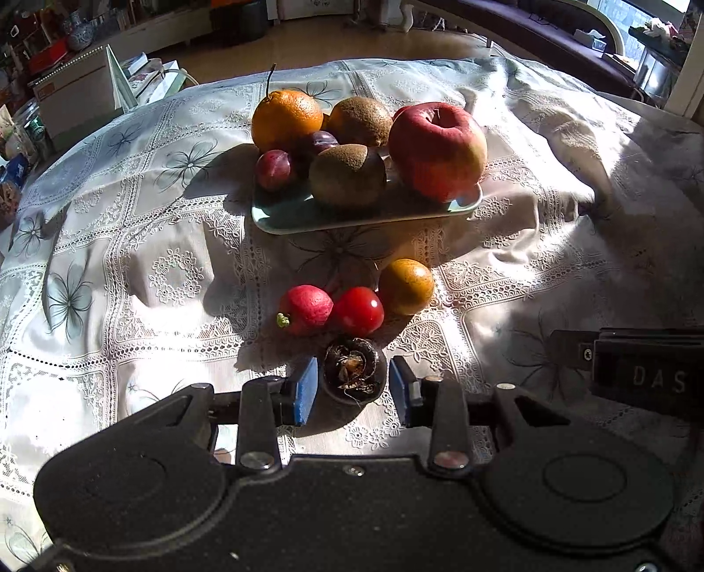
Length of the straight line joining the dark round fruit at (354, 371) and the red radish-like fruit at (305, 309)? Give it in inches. 2.0 inches
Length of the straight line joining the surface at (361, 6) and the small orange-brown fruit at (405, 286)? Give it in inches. 100.3 inches
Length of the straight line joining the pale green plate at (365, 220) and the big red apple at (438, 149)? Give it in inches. 2.9 inches
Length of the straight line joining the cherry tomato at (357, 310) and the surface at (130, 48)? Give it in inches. 114.4 inches
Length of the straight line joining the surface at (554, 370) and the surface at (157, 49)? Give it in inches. 115.4 inches
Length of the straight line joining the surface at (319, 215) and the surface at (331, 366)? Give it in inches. 4.5 inches
